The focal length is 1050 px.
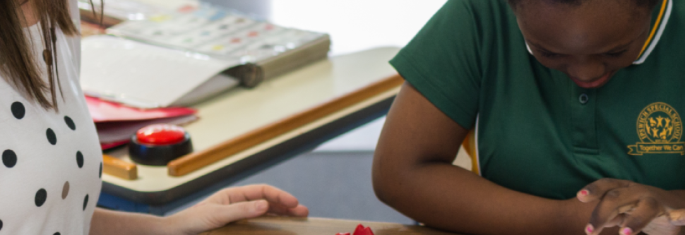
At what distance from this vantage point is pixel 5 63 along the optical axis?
1276 mm

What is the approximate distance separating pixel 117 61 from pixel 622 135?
120cm

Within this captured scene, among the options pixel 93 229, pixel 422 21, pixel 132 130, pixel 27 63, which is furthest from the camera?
pixel 422 21

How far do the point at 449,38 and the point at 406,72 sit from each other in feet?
0.25

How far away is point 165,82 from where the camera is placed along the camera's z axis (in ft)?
6.96

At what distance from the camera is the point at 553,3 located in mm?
1214

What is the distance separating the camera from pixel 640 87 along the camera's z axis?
4.56ft

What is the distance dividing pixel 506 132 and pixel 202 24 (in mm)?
1194

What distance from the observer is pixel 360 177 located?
3.61 metres

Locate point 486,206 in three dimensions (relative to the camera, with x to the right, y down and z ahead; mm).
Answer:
(192, 119, 1379)

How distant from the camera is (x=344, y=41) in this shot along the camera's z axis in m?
4.70

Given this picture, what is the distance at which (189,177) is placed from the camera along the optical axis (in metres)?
1.72

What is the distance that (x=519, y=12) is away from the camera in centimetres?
127

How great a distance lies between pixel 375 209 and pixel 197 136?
1493 millimetres

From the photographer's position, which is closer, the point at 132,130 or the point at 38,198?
the point at 38,198

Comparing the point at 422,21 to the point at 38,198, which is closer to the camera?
the point at 38,198

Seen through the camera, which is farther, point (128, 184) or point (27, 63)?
point (128, 184)

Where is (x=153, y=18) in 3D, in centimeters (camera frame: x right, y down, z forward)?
(-44, -23, 251)

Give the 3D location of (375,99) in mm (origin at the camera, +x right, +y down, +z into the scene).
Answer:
(70, -37, 2160)

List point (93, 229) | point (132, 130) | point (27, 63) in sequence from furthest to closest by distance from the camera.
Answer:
1. point (132, 130)
2. point (93, 229)
3. point (27, 63)

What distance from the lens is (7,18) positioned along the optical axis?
1287 millimetres

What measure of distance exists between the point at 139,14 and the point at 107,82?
1.46 feet

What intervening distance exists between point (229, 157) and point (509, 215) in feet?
2.01
